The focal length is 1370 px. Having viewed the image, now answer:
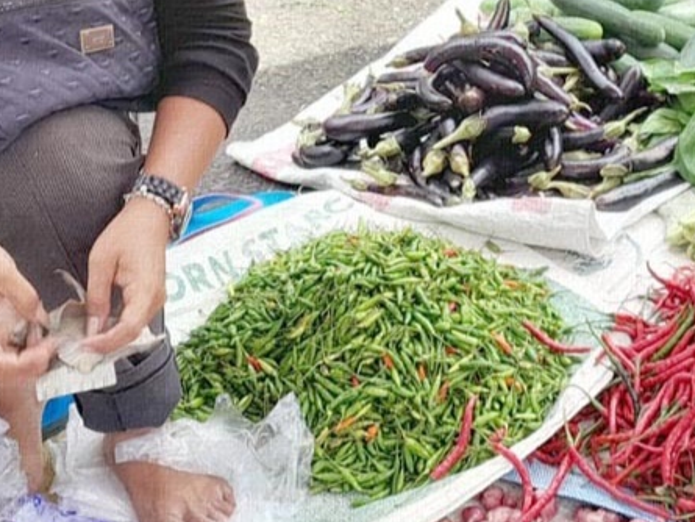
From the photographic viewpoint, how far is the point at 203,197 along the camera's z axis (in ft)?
10.9

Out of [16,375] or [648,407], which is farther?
[648,407]

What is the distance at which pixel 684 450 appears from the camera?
2355 millimetres

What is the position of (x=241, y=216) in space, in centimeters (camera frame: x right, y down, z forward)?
(-25, -10, 321)

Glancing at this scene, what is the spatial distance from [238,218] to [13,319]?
1.18 metres

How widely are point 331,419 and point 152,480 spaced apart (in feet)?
1.12

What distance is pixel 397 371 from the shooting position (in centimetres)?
254

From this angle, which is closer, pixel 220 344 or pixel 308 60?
pixel 220 344

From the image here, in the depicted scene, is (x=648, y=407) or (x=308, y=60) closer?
(x=648, y=407)

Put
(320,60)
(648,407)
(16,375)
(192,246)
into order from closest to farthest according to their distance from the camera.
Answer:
(16,375) < (648,407) < (192,246) < (320,60)

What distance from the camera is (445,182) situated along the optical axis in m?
3.25

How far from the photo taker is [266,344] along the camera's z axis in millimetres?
2705

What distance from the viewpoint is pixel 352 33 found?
4.36m

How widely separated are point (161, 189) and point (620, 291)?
1.12 m

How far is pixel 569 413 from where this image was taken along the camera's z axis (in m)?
2.50

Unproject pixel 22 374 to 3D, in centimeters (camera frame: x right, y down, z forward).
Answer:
(-47, 16, 203)

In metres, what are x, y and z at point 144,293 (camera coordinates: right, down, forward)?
(-0.31, 0.05, 2.14)

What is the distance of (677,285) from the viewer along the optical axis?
263 cm

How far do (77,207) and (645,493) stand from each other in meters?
1.07

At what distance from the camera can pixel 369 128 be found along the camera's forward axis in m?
3.40

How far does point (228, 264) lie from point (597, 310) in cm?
82

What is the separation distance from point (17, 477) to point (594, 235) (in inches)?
50.5

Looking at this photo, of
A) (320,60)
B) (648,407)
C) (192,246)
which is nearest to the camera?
(648,407)
